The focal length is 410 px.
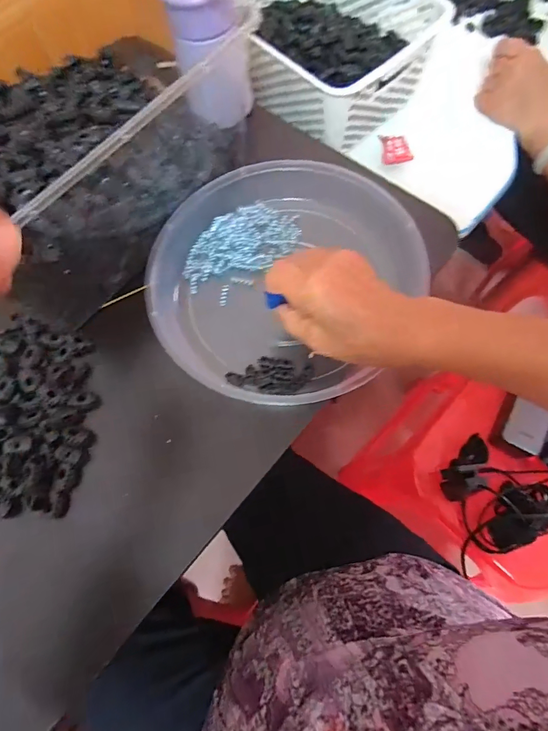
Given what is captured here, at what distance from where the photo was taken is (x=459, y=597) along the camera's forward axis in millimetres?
355

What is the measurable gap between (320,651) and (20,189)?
1.341 ft

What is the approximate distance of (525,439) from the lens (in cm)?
54.8

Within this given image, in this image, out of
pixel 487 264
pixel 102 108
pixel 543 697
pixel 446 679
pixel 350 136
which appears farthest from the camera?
pixel 487 264

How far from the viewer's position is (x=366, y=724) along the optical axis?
0.24 meters

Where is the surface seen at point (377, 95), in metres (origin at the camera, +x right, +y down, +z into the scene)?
(0.129, -0.336, 0.504)

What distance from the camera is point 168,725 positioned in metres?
0.45

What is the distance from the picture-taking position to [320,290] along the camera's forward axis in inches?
10.25

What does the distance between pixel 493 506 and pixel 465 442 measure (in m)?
0.09

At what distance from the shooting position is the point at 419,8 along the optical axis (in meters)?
0.50

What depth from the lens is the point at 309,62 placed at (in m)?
0.53

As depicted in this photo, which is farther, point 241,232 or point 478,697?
point 241,232

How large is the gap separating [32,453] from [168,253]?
20.7 centimetres

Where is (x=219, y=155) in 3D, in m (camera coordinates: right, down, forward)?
(-0.054, -0.207, 0.400)

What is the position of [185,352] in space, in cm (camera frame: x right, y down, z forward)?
(-7.4, -1.1, 34.0)

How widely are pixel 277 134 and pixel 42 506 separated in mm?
439

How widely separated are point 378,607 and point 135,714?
0.992ft

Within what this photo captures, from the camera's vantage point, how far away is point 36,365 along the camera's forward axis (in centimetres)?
35.8

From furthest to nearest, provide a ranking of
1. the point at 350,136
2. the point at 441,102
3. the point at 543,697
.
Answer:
the point at 441,102 → the point at 350,136 → the point at 543,697

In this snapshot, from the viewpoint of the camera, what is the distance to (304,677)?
0.963 feet

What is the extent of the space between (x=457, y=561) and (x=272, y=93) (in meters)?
0.68

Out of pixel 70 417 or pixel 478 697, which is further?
pixel 70 417
